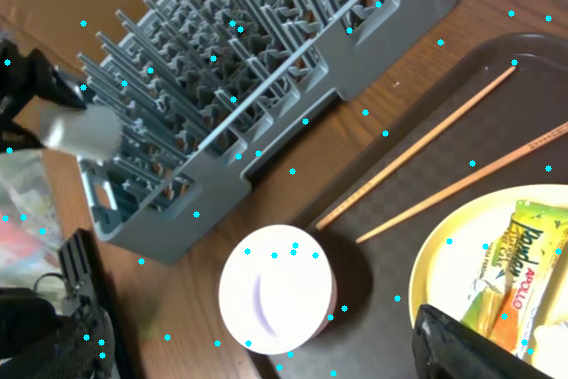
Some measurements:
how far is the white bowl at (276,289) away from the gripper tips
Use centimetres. 30.1
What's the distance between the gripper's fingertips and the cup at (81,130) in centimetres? 39.2
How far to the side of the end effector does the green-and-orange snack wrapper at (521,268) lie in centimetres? right by 20.3
